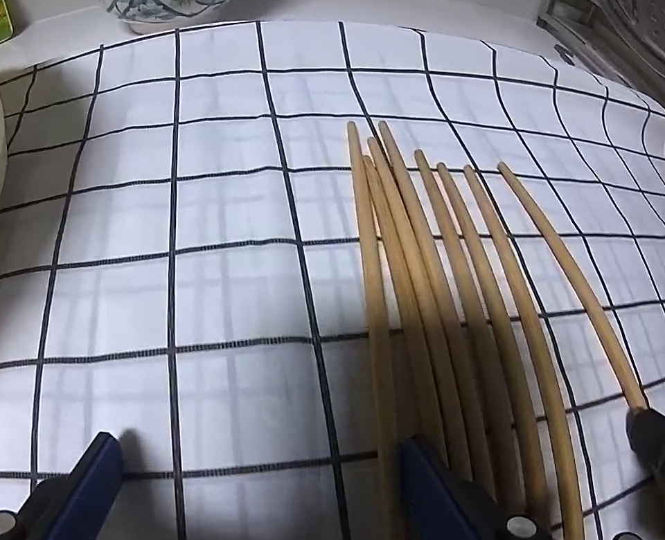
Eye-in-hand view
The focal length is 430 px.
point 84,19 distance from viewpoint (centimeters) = 27.4
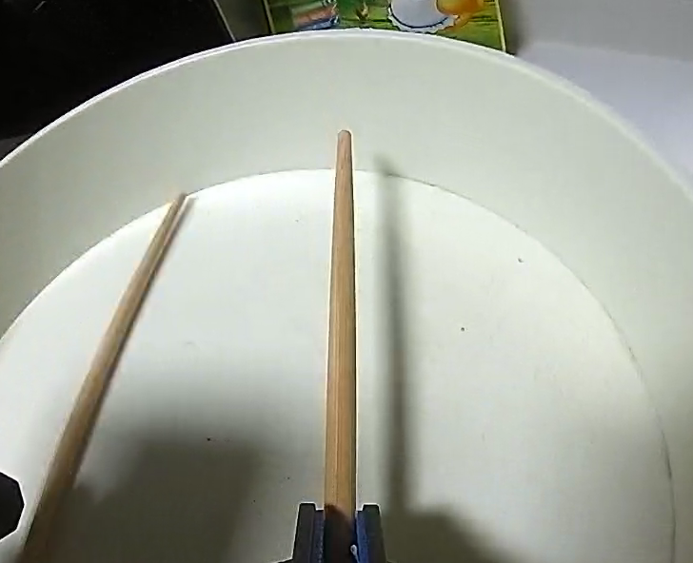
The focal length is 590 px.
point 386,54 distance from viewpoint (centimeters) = 17.9
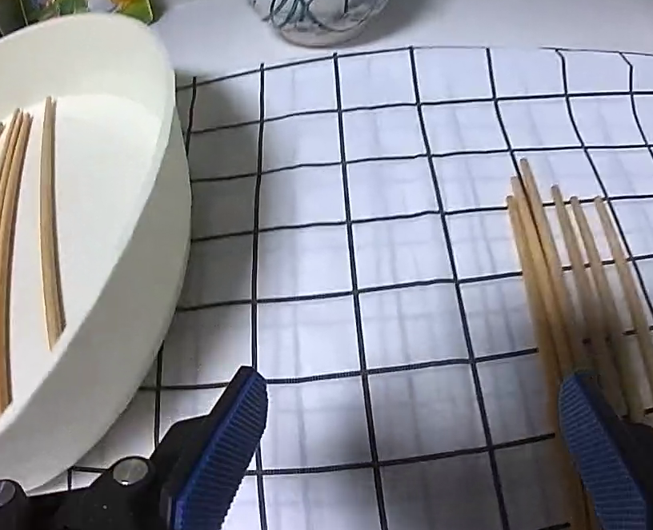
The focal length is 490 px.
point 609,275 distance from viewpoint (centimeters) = 21.0
